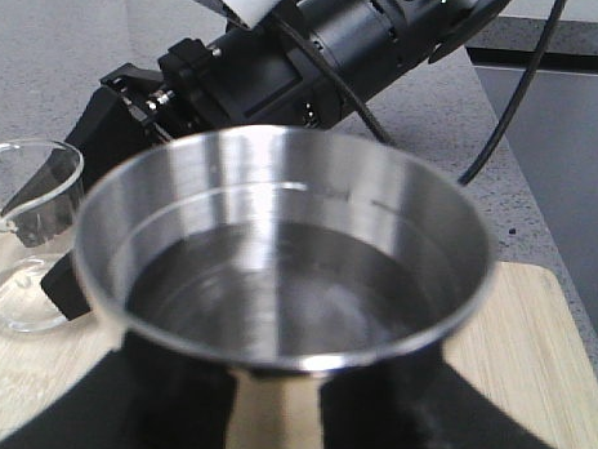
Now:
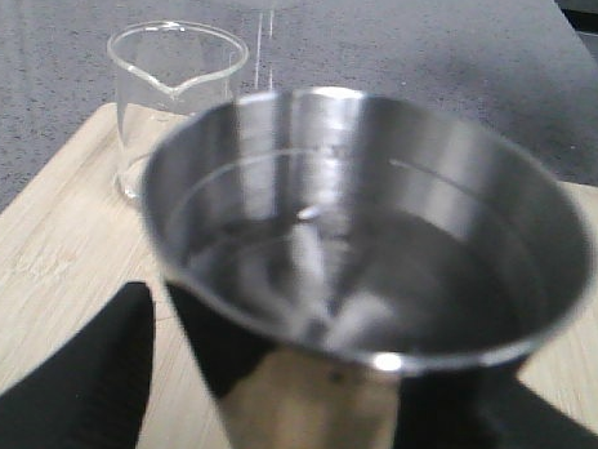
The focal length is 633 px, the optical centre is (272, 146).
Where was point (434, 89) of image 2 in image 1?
hidden
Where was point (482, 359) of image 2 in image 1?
on the gripper
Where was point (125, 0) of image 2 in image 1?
[40, 85]
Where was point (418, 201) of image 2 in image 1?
moved
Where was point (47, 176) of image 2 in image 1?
out of view
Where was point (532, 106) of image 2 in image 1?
hidden
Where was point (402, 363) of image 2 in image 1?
on the gripper
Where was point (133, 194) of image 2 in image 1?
out of view
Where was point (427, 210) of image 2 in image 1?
moved
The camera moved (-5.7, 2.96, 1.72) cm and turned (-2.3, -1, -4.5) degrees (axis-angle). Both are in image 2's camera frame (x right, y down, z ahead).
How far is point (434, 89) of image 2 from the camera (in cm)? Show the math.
In image 1: hidden, so can't triangulate
Depth ≈ 40.9 cm
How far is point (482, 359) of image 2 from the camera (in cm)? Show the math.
In image 1: it moves with the camera, so can't triangulate
Depth ≈ 7.6 cm
